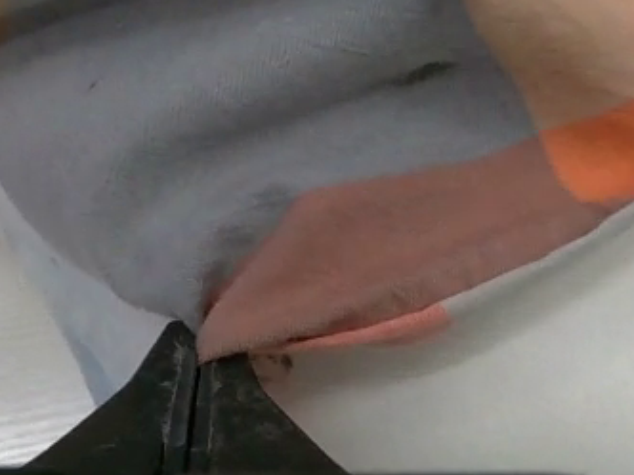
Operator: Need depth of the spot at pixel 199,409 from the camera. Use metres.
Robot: 0.10 metres
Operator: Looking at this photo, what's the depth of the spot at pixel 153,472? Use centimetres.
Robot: 8 centimetres
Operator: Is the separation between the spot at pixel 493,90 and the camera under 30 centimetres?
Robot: Yes
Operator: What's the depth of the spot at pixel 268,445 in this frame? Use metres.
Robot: 0.09 metres
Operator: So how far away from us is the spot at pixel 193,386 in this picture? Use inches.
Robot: 4 inches
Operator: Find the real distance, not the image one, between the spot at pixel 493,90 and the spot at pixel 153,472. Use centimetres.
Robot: 13 centimetres
